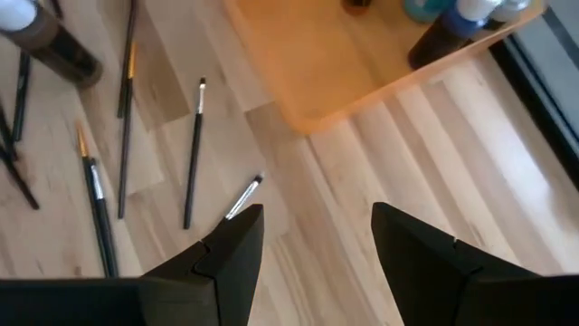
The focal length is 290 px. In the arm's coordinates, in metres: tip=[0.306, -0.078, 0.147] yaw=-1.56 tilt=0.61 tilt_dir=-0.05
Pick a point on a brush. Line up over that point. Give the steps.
Brush: at (242, 196)
Where the gripper would land: (299, 227)
Offset right in the picture: about -0.052 m
Offset up in the picture: about 0.026 m
Picture right, in the arm's axes = (cos(yaw), sin(yaw)) = (cos(-1.56), sin(-1.56)) = (0.011, -1.000)
Picture up, in the arm's axes = (-sin(yaw), cos(yaw)) = (1.000, 0.011)
Move = offset right * picture right + offset up * picture up = -0.052 * (0.011, -1.000) + 0.026 * (1.000, 0.011) = (0.025, 0.052) m
Target = tip + move = (0.306, -0.078) + (0.025, 0.052) = (0.331, -0.026) m
Length of the move = sqrt(0.025^2 + 0.052^2) = 0.058 m
Lined up to begin with (within 0.02 m)? 0.058 >= 0.02, so no
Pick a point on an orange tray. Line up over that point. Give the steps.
Orange tray: at (316, 62)
Where the gripper would land: (299, 227)
Offset right in the picture: about 0.017 m
Offset up in the picture: about 0.163 m
Picture right, in the arm's axes = (cos(yaw), sin(yaw)) = (cos(-1.56), sin(-1.56)) = (0.011, -1.000)
Picture up, in the arm's axes = (-sin(yaw), cos(yaw)) = (1.000, 0.011)
Move = offset right * picture right + offset up * picture up = 0.017 * (0.011, -1.000) + 0.163 * (1.000, 0.011) = (0.163, -0.015) m
Target = tip + move = (0.306, -0.078) + (0.163, -0.015) = (0.469, -0.093) m
Length of the move = sqrt(0.163^2 + (-0.015)^2) = 0.164 m
Lined up to begin with (within 0.02 m)? 0.164 >= 0.02, so no
